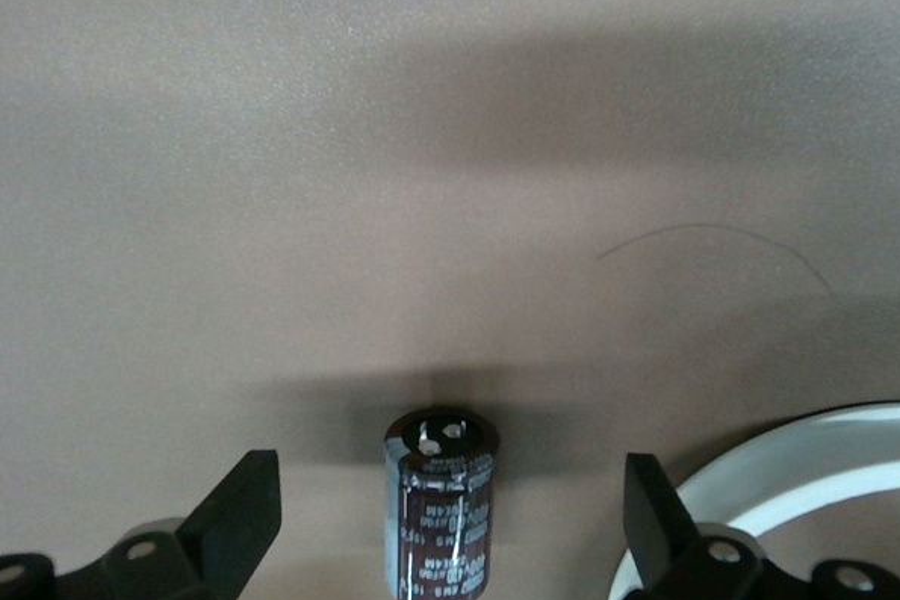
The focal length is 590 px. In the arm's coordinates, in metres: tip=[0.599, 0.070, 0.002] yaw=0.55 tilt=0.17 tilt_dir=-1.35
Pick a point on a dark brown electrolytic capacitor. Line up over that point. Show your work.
Dark brown electrolytic capacitor: at (442, 507)
Spot straight below the gripper: (452, 484)
Error right in the image ~ 0.001 m
Error up in the image ~ 0.007 m (measured in the arm's xy plane; from this camera angle, the point appears below the landing spot)
Image right, in the arm's axes = (cos(yaw), sin(yaw)) = (cos(0.55), sin(0.55)) = (0.853, 0.523)
Image up, in the arm's axes = (-sin(yaw), cos(yaw)) = (-0.523, 0.853)
Move = error right * image right + error up * image up = 0.001 * (0.853, 0.523) + 0.007 * (-0.523, 0.853) = (-0.003, 0.006) m
New position = tip + move = (0.599, 0.070) + (-0.003, 0.006) = (0.596, 0.076) m
Distance to move = sqrt((-0.003)**2 + 0.006**2) = 0.007 m
Lined up before the move (within 0.02 m)? 0.007 < 0.02, so yes
